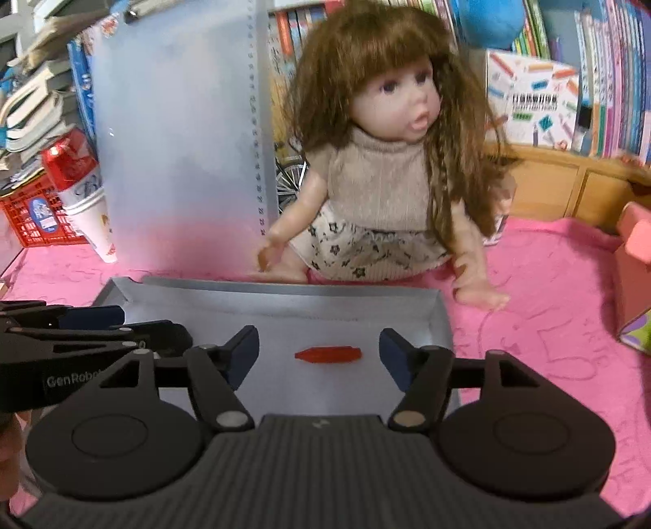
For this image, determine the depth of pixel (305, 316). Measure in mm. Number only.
226

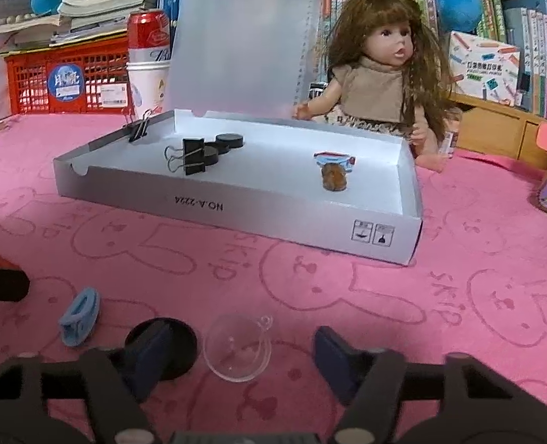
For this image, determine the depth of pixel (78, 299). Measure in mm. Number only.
172

